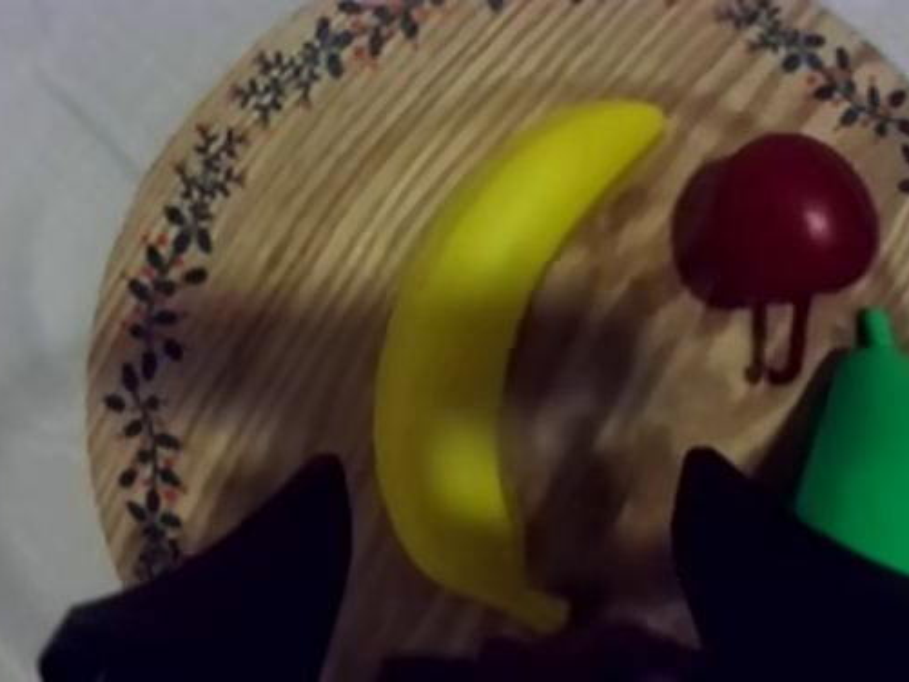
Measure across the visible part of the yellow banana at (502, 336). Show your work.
Actual size ≈ 13.8 cm
Edge pixels: (453, 588), (546, 118)
Size in pixels = √((546 - 453)² + (588 - 118)²) = 479 px
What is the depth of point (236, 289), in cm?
20.5
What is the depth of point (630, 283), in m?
0.216
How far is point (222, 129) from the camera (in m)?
0.201
